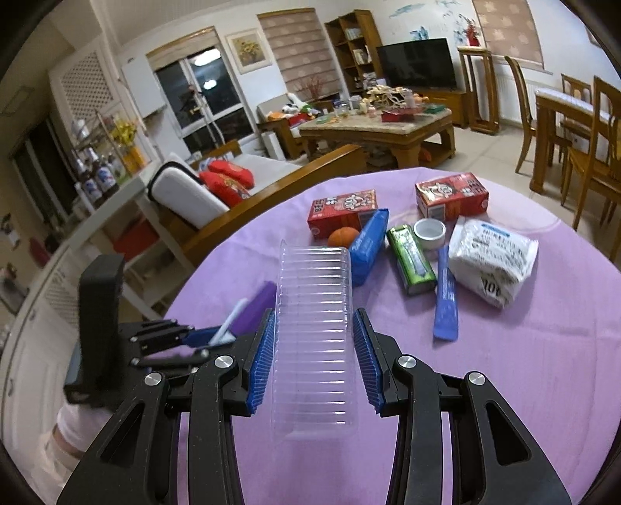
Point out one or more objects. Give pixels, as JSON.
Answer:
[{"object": "clear ribbed plastic tray", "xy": [312, 334]}]

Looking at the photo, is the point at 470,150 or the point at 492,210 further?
the point at 470,150

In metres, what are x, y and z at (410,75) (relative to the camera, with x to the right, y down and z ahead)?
(1.393, -2.612, 2.433)

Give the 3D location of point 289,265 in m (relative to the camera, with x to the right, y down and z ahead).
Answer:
(-0.013, 0.003, 0.146)

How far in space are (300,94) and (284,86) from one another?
0.318 meters

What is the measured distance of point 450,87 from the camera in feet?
6.911

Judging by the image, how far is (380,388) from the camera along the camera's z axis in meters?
0.074

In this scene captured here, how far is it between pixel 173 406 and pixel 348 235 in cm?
23.0

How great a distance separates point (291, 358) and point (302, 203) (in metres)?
0.323

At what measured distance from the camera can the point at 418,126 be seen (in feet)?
4.566

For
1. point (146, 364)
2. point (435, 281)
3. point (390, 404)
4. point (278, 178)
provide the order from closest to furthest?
point (390, 404), point (146, 364), point (435, 281), point (278, 178)

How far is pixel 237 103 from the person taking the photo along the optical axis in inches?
114.86

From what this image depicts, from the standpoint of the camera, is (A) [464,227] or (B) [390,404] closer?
(B) [390,404]

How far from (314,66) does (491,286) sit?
171.61 inches

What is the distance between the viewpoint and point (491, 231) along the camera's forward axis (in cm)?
20.2

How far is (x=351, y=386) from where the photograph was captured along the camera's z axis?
0.109 meters

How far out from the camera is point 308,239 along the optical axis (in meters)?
0.328

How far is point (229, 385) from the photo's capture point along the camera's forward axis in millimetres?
72
